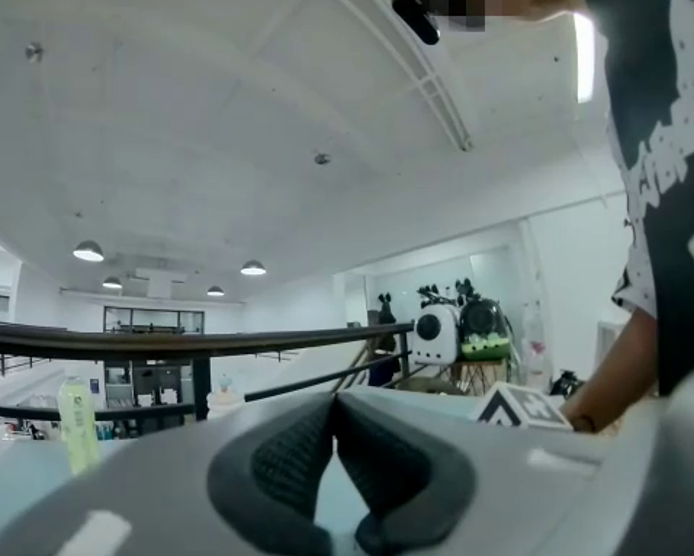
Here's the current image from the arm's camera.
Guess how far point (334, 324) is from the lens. 473.0 cm
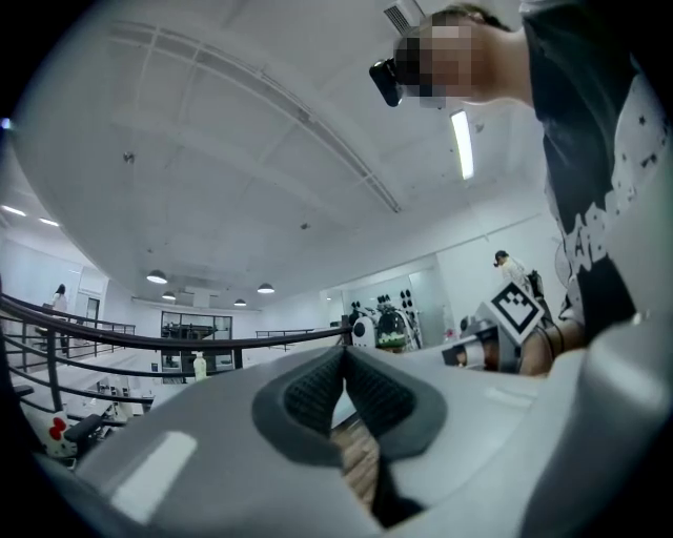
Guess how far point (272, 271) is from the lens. 659.1 cm
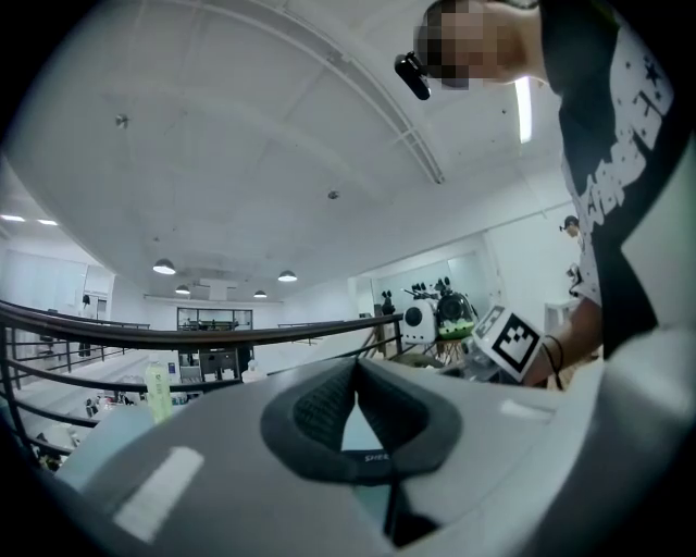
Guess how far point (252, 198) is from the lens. 313.0 cm
